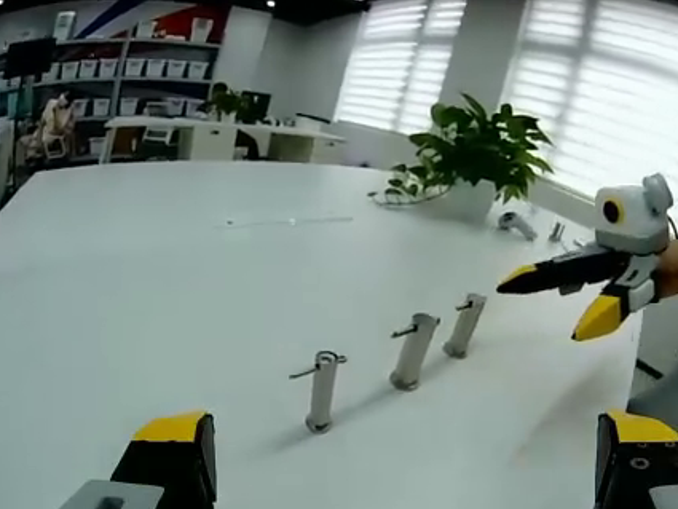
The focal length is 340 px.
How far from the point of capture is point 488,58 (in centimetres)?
238.3

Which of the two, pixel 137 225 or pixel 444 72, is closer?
pixel 137 225

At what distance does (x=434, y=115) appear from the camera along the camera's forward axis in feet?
2.959

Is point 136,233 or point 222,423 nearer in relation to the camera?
point 222,423

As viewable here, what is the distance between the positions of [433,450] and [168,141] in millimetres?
4666

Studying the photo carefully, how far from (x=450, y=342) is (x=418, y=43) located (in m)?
3.692

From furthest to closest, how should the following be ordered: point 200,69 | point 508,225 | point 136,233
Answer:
point 200,69 > point 508,225 > point 136,233

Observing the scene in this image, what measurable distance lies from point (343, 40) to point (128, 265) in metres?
4.739

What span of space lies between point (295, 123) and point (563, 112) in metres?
2.900

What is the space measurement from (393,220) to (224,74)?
16.488ft

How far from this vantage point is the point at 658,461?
47 mm

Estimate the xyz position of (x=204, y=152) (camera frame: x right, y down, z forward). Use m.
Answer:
(-1.193, -0.882, 2.701)

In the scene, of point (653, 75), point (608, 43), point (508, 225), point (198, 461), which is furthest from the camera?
point (608, 43)

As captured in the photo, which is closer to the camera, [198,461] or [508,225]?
[198,461]

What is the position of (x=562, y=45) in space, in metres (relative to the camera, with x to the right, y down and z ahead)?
(1.639, -1.701, 1.841)

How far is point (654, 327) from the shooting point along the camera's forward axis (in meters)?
1.449

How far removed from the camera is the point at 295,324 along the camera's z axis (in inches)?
12.66

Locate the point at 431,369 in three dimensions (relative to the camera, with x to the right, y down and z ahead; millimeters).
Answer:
(82, 105, 287)

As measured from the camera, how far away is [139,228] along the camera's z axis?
45.9 cm

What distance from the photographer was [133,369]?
0.221 meters

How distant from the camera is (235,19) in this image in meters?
4.180

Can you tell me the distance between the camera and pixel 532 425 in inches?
8.88

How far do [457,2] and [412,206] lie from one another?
314.2 centimetres
